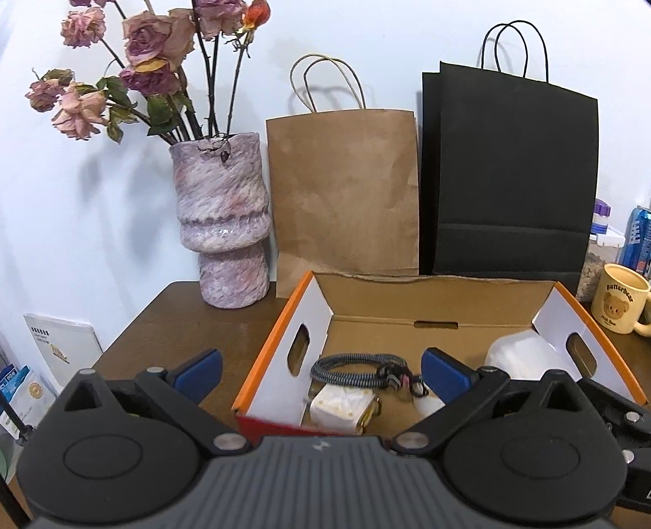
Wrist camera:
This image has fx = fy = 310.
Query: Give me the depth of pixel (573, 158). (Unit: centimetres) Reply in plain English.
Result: Around 30 centimetres.
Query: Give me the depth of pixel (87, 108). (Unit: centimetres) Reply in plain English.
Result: Around 24 centimetres.
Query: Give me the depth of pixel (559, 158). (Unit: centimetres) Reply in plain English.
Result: Around 31 centimetres.
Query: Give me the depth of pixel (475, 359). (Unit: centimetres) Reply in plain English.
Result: Around 31 centimetres.
